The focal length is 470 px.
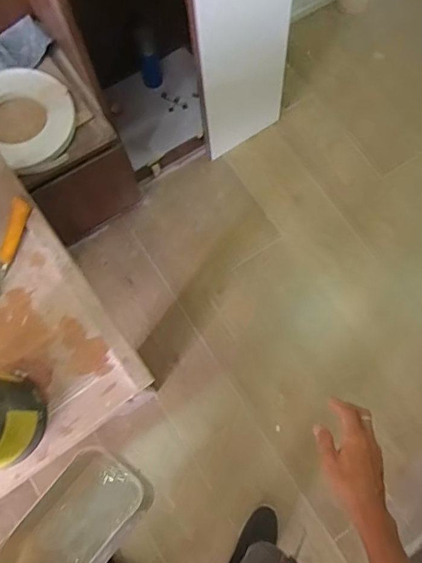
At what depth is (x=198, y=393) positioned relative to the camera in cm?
141.3

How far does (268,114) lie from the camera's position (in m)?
1.546

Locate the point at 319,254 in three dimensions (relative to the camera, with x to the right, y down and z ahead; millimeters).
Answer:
(354, -87, 1518)

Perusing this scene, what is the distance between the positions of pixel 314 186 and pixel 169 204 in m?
0.489

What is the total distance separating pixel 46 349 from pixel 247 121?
97.5cm

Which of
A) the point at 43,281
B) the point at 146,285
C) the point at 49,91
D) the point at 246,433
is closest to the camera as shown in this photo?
the point at 43,281

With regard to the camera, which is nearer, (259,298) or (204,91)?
(204,91)

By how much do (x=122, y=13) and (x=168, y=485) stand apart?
1.416 meters

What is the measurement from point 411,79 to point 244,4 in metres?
0.960

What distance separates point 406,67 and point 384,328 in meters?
1.078

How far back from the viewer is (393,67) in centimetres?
181.3

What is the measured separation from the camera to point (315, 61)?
1.797 m

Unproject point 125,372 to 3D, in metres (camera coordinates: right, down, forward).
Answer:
(-0.152, 0.164, 0.868)

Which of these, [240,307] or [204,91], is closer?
[204,91]

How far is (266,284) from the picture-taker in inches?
59.50

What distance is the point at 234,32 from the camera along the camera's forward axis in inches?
46.80

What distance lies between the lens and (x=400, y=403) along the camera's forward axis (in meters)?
1.377

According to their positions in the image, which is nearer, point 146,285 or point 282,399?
point 282,399

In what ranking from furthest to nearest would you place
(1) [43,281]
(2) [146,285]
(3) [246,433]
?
(2) [146,285] > (3) [246,433] > (1) [43,281]

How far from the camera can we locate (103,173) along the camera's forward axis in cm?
142.1

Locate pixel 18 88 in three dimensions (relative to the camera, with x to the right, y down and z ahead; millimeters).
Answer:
(-472, -477, 1198)

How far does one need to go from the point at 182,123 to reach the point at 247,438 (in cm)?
104.1

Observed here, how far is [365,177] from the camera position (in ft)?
5.283
